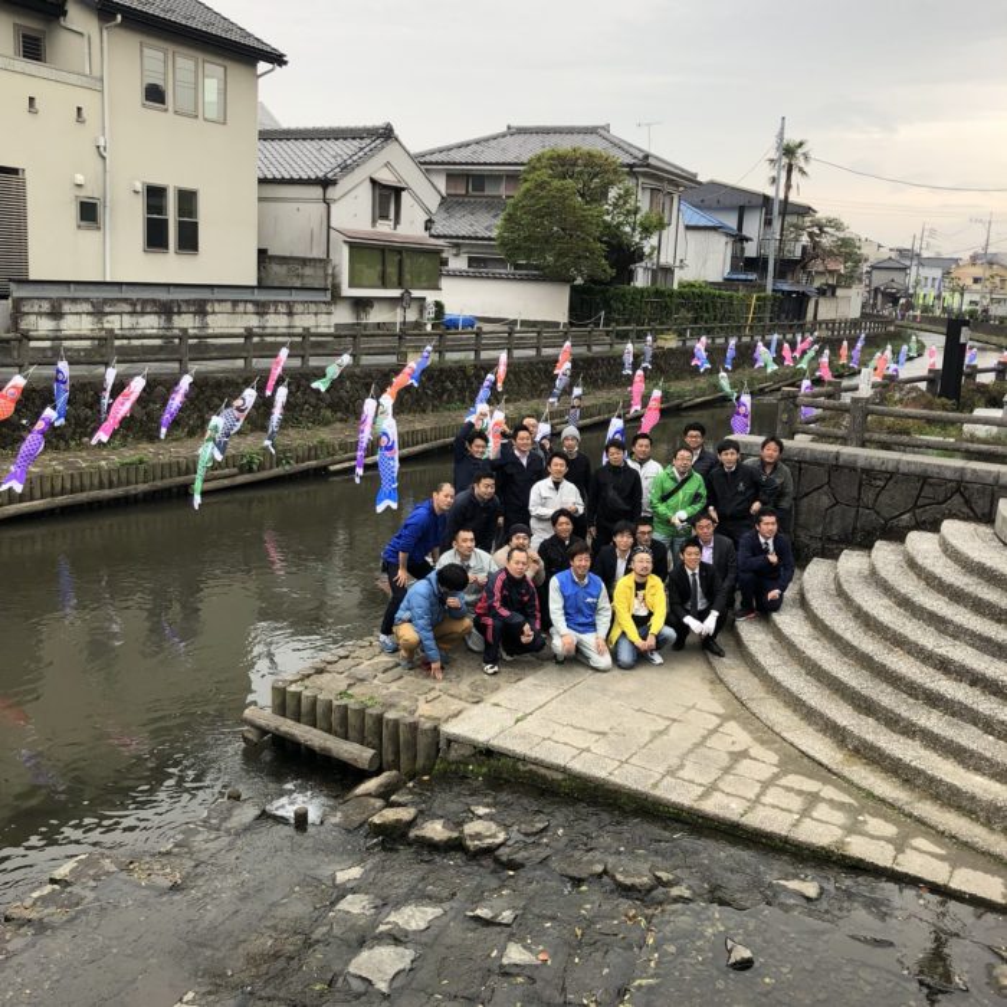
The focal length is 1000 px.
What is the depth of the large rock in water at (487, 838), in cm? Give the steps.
Endpoints: (460, 836), (507, 836)
Physical size ≈ 31.6 cm
Apparent size = 507 - 460 = 47 px
Distance = focal length × physical size / apparent size = 1000 × 31.6 / 47 = 672.3 cm
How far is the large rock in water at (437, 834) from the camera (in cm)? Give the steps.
Endpoints: (410, 831), (460, 843)
Physical size ≈ 35.1 cm
Apparent size = √((460 - 410)² + (843 - 831)²) = 51 px
Distance = focal length × physical size / apparent size = 1000 × 35.1 / 51 = 688.2 cm
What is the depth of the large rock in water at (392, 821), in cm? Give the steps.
Endpoints: (368, 821), (416, 820)
Physical size ≈ 33.9 cm
Apparent size = √((416 - 368)² + (821 - 820)²) = 48 px
Distance = focal length × physical size / apparent size = 1000 × 33.9 / 48 = 706.2 cm
